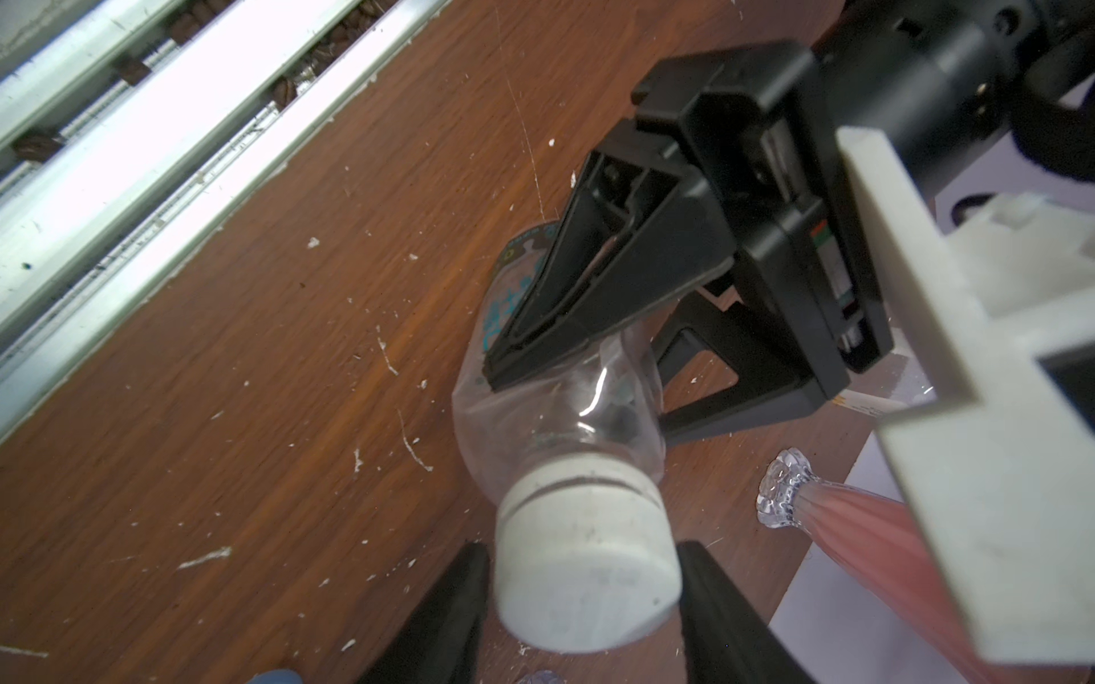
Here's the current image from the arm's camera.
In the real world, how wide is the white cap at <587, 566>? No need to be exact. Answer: 40 millimetres
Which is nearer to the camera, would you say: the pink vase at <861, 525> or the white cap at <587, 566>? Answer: The white cap
